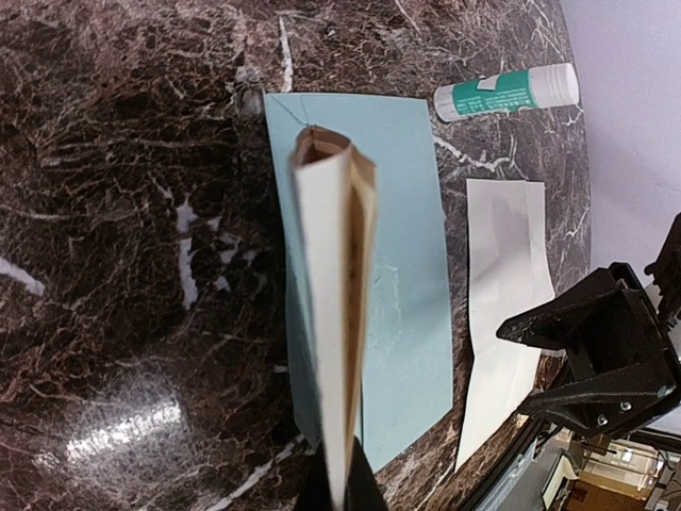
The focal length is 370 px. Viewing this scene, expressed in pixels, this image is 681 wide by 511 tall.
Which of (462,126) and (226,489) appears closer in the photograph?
(226,489)

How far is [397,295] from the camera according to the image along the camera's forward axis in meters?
0.20

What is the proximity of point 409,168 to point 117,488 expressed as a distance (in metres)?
0.21

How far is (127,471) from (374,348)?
5.27 inches

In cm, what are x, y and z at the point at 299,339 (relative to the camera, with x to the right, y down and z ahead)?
(-1.4, 3.7, 16.1)

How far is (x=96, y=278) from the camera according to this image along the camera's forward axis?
0.343ft

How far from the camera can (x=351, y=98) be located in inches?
6.60

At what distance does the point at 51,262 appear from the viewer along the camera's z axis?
0.09 metres

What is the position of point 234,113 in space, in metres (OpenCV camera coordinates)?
(-0.038, -0.056, 0.131)

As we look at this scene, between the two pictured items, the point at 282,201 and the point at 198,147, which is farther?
the point at 282,201

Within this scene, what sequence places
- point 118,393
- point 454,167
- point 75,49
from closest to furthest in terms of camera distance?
1. point 75,49
2. point 118,393
3. point 454,167

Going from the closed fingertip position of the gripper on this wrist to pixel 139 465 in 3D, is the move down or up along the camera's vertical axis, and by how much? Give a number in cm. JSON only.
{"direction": "down", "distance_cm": 2.9}

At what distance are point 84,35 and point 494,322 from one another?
0.32 m

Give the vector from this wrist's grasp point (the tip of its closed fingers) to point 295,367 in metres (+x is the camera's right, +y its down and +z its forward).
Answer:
(-0.019, -0.003, 0.068)

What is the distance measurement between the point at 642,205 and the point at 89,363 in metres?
0.79

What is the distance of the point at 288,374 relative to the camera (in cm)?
15.9

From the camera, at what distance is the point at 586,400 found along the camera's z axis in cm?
14.2

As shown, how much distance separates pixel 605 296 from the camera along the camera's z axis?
6.72 inches

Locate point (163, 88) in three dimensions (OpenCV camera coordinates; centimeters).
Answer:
(-6.0, -6.0, 11.2)

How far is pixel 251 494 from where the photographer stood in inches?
5.86

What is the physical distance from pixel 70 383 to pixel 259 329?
0.258 feet

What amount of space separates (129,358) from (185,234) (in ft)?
0.16

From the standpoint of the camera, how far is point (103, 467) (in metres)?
0.10

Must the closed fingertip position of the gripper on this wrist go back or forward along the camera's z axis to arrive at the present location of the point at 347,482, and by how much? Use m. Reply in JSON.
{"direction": "back", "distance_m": 0.025}

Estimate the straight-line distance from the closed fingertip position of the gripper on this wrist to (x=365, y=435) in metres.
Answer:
0.11

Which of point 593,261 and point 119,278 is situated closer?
point 119,278

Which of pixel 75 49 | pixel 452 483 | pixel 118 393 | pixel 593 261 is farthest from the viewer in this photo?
pixel 593 261
